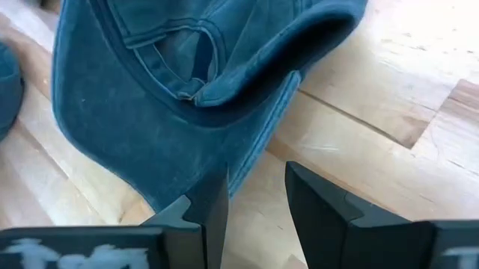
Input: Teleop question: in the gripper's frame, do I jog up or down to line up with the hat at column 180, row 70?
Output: up
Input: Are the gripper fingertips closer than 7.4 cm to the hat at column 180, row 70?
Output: no
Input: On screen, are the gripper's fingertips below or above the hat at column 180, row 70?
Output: below
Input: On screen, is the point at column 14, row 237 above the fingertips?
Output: no
